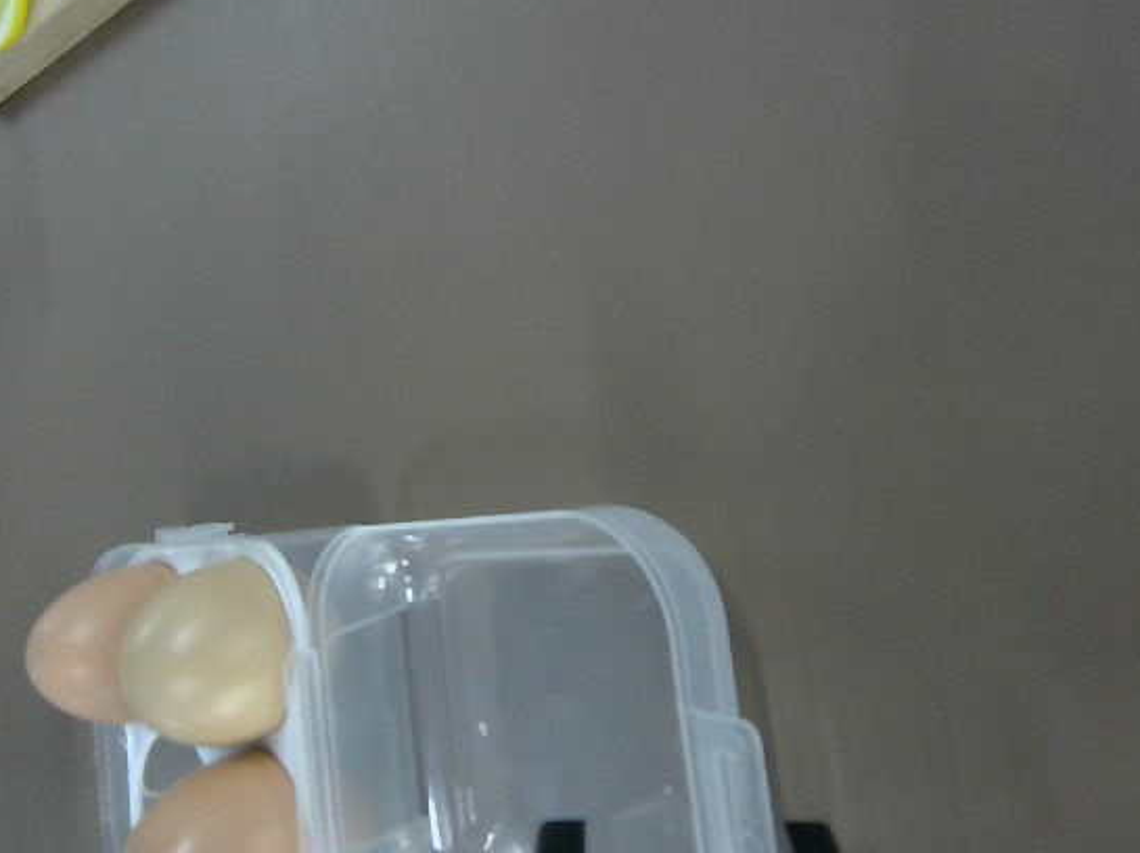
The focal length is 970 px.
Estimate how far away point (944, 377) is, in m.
0.168
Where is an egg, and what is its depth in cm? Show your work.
Position in the image: (74, 644)
Opposite edges: (70, 714), (112, 572)
Apparent size = √((112 − 70)² + (714 − 572)²) = 148 px
Real size ≈ 3.6 cm
Depth = focal length × real size ÷ apparent size = 970 × 3.6 ÷ 148 = 23.6 cm
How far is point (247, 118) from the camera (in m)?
0.298
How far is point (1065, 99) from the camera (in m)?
0.156
